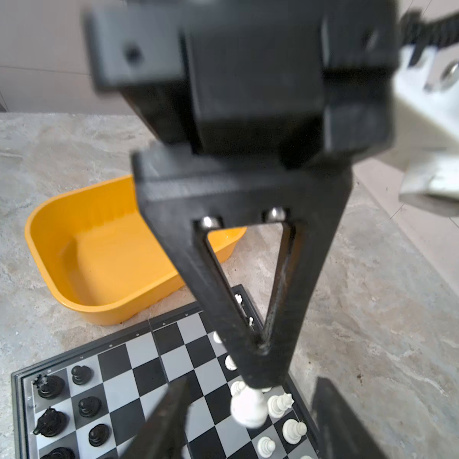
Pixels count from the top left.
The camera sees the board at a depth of 28.8cm.
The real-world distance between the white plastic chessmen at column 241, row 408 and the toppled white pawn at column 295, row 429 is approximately 20.0cm.
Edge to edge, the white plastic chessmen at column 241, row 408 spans 1.5cm.
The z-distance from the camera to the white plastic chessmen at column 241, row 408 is 10.9cm.
